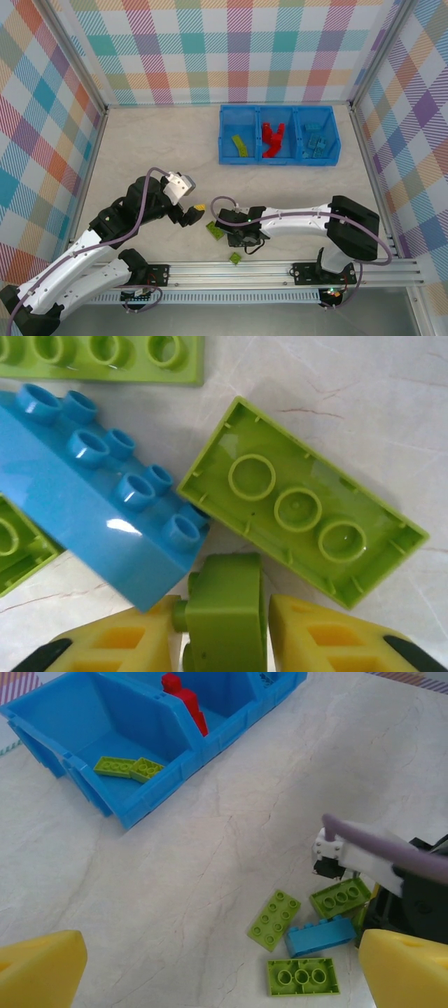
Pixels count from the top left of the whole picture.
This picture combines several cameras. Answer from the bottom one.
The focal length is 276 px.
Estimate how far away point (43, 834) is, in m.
0.393
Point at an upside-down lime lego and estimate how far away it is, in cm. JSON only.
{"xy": [303, 976], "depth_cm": 26.4}
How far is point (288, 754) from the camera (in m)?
0.454
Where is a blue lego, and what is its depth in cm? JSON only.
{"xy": [320, 936], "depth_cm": 26.6}
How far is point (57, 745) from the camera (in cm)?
32.4
